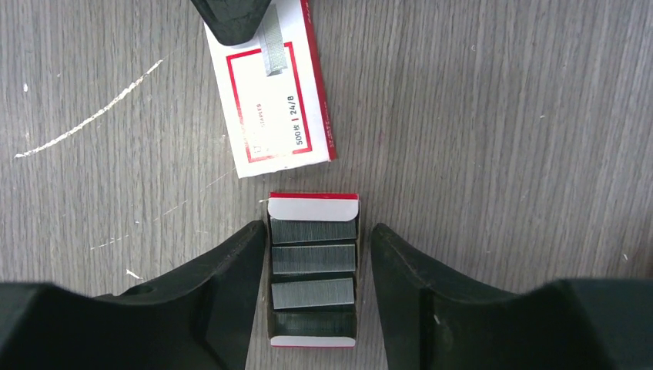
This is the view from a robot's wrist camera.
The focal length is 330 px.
From where the picture was taken, the surface at [260, 292] is about 157 mm away.
The image puts the surface at [518, 31] at a depth of 138 mm.
The depth of the surface at [25, 90] is 144 mm.
The image puts the surface at [363, 142] at a depth of 145 mm.
